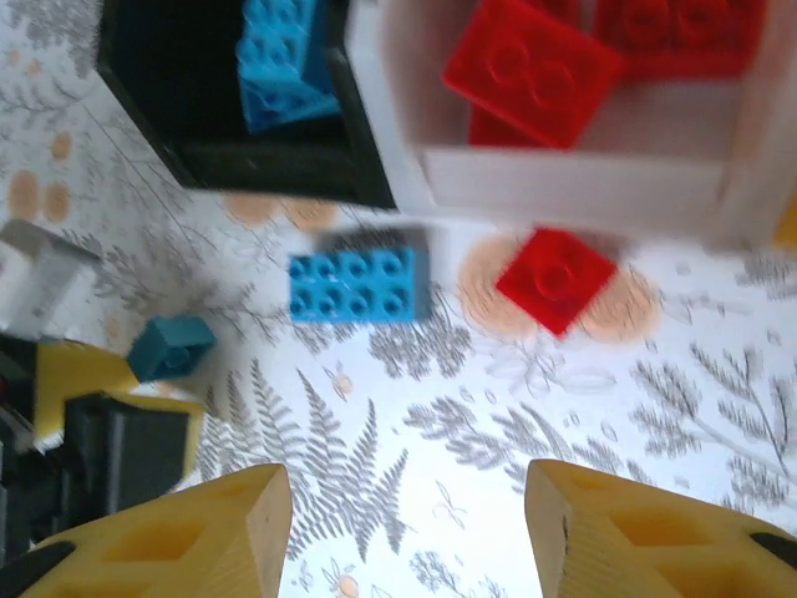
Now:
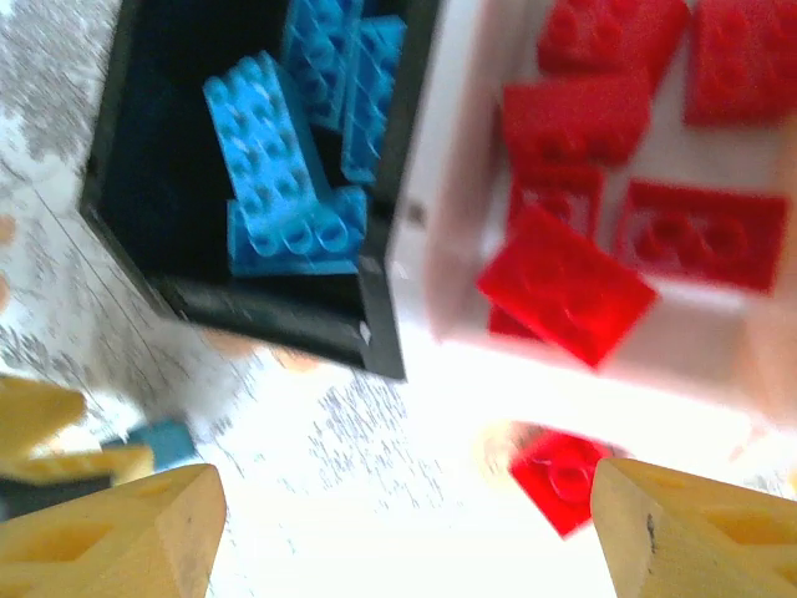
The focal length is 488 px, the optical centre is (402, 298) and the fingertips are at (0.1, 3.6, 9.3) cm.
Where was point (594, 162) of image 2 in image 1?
out of view
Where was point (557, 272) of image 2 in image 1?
[522, 56]
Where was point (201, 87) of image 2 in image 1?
out of view
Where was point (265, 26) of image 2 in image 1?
out of view
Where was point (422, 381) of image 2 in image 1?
[414, 208]
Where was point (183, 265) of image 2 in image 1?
[198, 128]
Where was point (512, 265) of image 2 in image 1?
[477, 55]
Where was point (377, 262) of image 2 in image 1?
[340, 51]
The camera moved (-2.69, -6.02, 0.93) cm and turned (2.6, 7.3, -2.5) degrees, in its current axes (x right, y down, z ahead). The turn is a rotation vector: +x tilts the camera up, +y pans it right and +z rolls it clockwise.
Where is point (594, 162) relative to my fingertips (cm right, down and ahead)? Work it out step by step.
In image 1: out of view, so can't triangulate
Depth ≈ 17.7 cm
Right of the camera = (x − centre x) × depth ÷ focal length = (594 − 402) × 17.7 ÷ 488 = 7.0 cm
Down from the camera = (y − centre y) × depth ÷ focal length = (162 − 298) × 17.7 ÷ 488 = -4.9 cm
Offset = (right, down, depth) − fingertips = (7.0, -4.9, 17.7) − (0.1, 3.6, 9.3) = (6.9, -8.5, 8.4) cm
Between the fingers? no
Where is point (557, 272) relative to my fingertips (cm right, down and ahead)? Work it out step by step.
In image 1: (522, 56)
Lens distortion: small
Corrected for the turn = (522, 56) rotated by (-2.6, -7.3, 2.5) degrees = (465, 92)
Shift in y = 92 − 272 = -180 px
Pixels from centre = 92 − 298 = -206 px
Depth = (focal length × move down − pixels from centre × move ahead) ÷ shift = (488 × (-6.02) − (-206) × 0.93) ÷ (-180) = (-2937.76 − (-191.58)) ÷ (-180) = -2746.18 ÷ (-180) = 15.3 cm
Right of the camera = (x − centre x) × depth ÷ focal length = (557 − 402) × 15.3 ÷ 488 = 4.9 cm
Down from the camera = (y − centre y) × depth ÷ focal length = (272 − 298) × 15.3 ÷ 488 = -0.8 cm
Offset = (right, down, depth) − fingertips = (4.9, -0.8, 15.3) − (0.1, 3.6, 9.3) = (4.8, -4.4, 6.0) cm
Between the fingers? no
